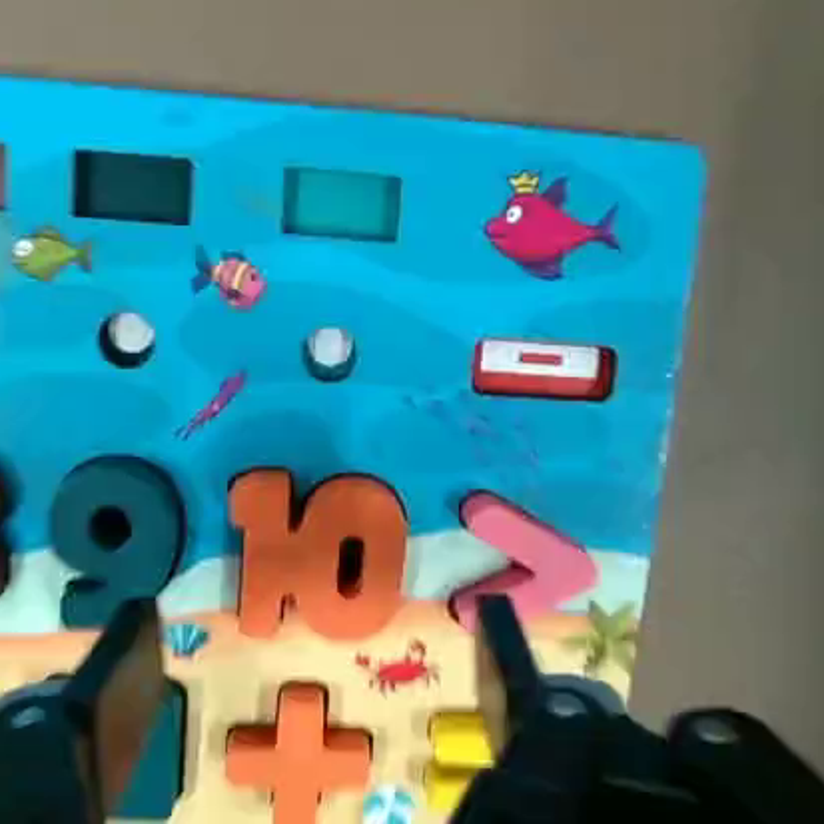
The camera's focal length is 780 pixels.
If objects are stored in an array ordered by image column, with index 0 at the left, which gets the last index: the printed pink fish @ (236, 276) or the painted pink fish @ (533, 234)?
The painted pink fish.
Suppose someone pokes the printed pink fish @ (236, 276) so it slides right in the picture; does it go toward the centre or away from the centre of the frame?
Toward the centre.
